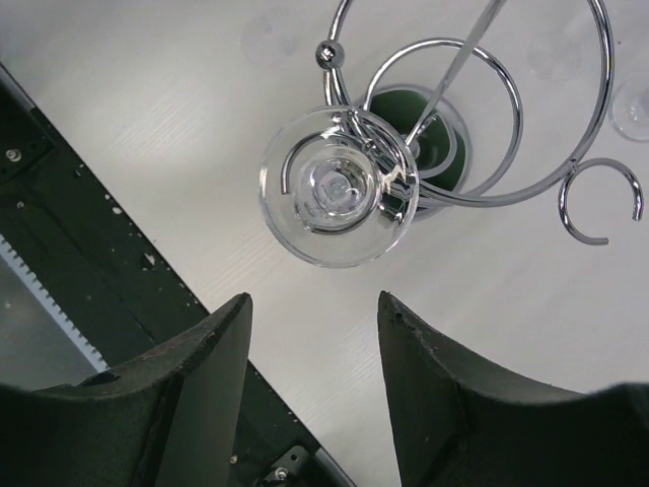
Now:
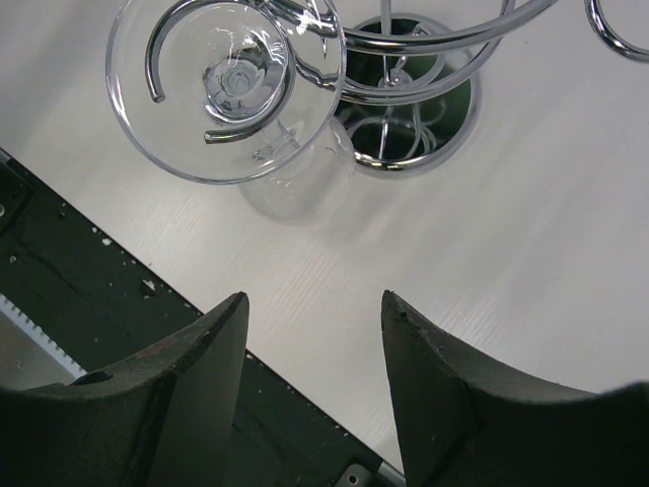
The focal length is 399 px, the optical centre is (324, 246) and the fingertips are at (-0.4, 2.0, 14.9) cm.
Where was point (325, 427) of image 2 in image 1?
[279, 412]
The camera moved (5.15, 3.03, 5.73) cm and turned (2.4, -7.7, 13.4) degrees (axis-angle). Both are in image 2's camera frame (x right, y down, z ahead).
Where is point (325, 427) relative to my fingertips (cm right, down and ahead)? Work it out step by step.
Match in image 1: (279, 412)
Lens distortion: small
Corrected for the turn = (279, 412) rotated by (-2.4, 7.7, -13.4) degrees = (374, 432)
Parallax in x = 374 − 325 = 49 px
Pixels from centre = 374 − 324 = 50 px
Depth = (focal length × move right − pixels from centre × move ahead) / parallax = (399 × 5.15 − 50 × 5.73) / 49 = (2054.85 − 286.5) / 49 = 1768.35 / 49 = 36.1 cm
Right of the camera = (x − centre x) × depth / focal length = (325 − 324) × 36.1 / 399 = 0.1 cm
Down from the camera = (y − centre y) × depth / focal length = (427 − 246) × 36.1 / 399 = 16.4 cm
From the fingertips = (right, down, depth) − fingertips = (0.1, 16.4, 36.1) − (-0.4, 2.0, 14.9) = (0.5, 14.4, 21.2) cm
Between the fingers? no
